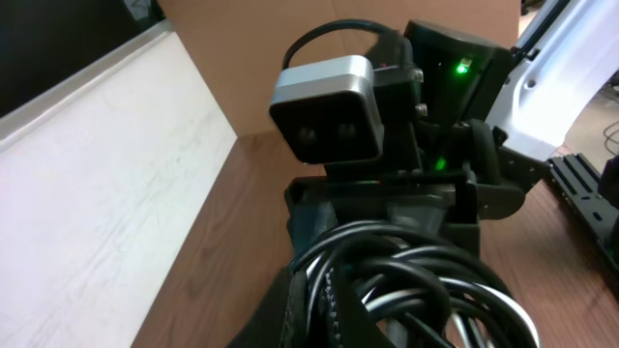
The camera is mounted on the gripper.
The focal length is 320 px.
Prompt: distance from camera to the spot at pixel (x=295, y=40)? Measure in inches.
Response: Approx. 31.9 in.

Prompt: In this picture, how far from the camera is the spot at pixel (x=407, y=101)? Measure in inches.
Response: Approx. 5.4 in.

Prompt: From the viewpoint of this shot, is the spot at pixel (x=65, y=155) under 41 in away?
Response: Yes.

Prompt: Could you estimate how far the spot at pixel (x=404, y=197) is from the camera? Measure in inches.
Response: Approx. 5.9 in.

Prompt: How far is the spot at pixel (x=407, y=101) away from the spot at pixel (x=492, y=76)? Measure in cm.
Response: Approx. 8.6 cm.

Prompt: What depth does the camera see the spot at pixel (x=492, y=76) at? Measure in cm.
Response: Approx. 18.6 cm.

